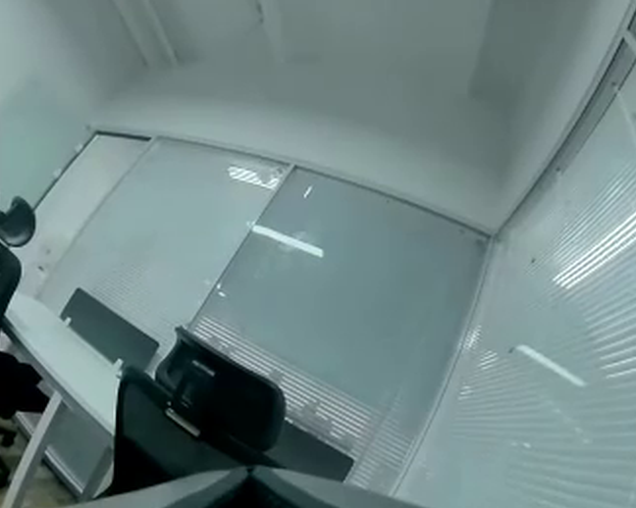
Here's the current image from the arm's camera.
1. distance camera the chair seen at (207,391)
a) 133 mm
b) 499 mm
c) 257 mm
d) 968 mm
b
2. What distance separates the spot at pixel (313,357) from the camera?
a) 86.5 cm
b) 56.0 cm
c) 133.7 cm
c
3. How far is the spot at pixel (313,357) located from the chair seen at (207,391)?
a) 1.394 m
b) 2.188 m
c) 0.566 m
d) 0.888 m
d
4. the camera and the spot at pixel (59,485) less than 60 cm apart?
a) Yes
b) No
b
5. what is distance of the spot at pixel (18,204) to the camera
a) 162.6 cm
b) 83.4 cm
b
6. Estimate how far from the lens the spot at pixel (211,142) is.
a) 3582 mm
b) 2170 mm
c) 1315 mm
b
